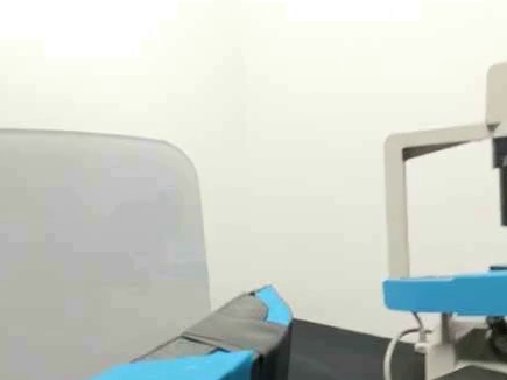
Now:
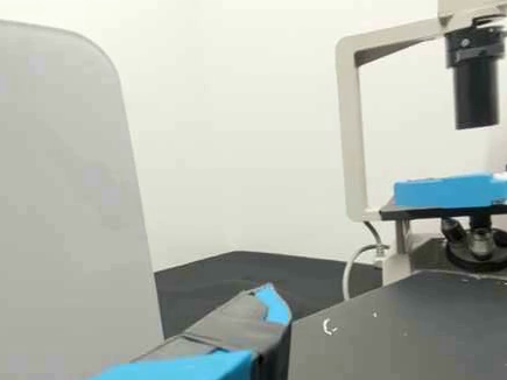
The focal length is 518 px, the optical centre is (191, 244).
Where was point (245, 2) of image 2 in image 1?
[292, 83]
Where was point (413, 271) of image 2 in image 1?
[457, 363]
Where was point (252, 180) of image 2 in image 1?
[290, 247]
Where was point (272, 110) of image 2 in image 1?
[313, 182]
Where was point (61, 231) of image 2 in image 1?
[139, 317]
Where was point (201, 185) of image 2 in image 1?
[239, 249]
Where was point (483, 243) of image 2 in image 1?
out of view
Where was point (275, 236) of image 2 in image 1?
[311, 303]
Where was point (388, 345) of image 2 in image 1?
out of view
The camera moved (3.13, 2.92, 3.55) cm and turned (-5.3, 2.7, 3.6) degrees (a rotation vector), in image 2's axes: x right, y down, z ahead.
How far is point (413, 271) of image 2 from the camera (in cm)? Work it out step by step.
In image 1: (457, 363)
Lens distortion: too large to triangulate
Estimated depth ≈ 58.8 cm
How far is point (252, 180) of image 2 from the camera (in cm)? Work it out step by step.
In image 1: (290, 247)
Lens distortion: small
With the camera's turn undone = (290, 247) rotated by (5.3, -2.7, -3.6) degrees = (264, 194)
Disparity in y = 194 − 180 = 14 px
Pixels from centre = 194 − 244 = -50 px
Depth = (focal length × move down − pixels from centre × move ahead) / disparity = (518 × 2.92 − (-50) × 3.55) / 14 = (1512.56 − (-177.5)) / 14 = 1690.06 / 14 = 120.7 cm
